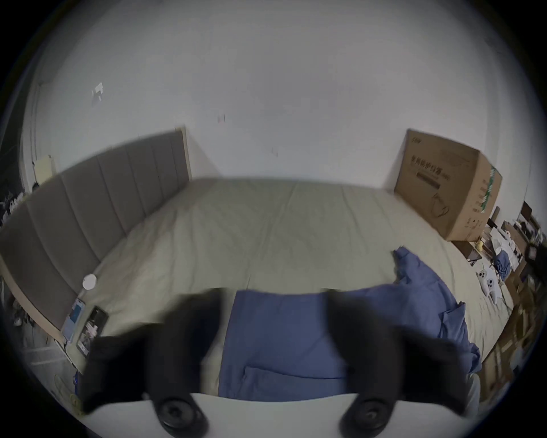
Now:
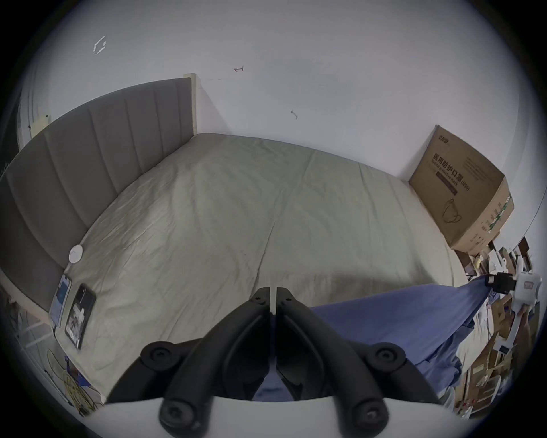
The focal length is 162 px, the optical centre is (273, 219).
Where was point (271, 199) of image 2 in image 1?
[257, 228]
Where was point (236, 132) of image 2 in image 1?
[226, 174]
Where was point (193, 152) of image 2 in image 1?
[189, 195]
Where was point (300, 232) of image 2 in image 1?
[283, 252]
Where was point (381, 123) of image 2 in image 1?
[354, 142]
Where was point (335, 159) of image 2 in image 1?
[317, 185]
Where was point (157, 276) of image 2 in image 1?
[163, 296]
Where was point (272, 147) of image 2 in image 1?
[259, 184]
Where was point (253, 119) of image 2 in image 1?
[240, 161]
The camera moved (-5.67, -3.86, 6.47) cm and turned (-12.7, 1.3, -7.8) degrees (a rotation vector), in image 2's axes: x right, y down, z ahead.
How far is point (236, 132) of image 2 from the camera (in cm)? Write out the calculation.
Match in image 1: (226, 174)
Lens distortion: too large to triangulate
Estimated depth ~ 83.2 cm
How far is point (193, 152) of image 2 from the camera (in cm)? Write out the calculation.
Match in image 1: (189, 195)
Lens distortion: too large to triangulate
Estimated depth ~ 67.0 cm
